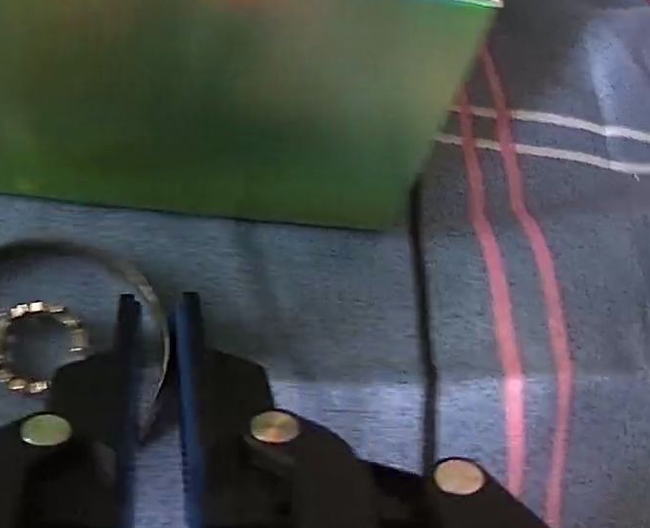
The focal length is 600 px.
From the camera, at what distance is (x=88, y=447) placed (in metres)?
0.076

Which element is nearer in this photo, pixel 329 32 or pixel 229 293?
pixel 329 32

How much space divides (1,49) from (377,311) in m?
0.102

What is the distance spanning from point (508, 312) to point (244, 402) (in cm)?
8.3

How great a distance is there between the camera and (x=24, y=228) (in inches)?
5.23

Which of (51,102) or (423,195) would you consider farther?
(423,195)

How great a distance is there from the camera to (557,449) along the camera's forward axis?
13.3cm

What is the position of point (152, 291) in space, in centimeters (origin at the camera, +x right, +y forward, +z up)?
(-3.9, 13.4, -0.7)

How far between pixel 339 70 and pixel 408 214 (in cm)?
6.4

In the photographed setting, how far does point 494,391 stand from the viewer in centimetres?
13.7

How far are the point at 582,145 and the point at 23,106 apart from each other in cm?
17.3

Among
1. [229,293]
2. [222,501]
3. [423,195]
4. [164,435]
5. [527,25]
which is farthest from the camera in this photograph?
[527,25]

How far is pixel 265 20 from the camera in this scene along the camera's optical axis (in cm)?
9.4

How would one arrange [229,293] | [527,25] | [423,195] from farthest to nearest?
[527,25] > [423,195] > [229,293]

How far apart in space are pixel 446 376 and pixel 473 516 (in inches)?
2.68

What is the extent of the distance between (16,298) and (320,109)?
0.263ft

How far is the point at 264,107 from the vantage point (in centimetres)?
11.3

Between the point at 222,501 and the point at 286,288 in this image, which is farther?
the point at 286,288

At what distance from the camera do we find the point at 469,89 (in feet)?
0.629

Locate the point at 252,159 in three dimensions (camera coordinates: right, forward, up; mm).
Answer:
(-15, 127, 22)

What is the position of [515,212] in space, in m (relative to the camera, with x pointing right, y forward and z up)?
(0.056, 0.169, 0.013)

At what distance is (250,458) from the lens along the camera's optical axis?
8.0 centimetres

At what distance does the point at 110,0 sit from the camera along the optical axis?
87 millimetres
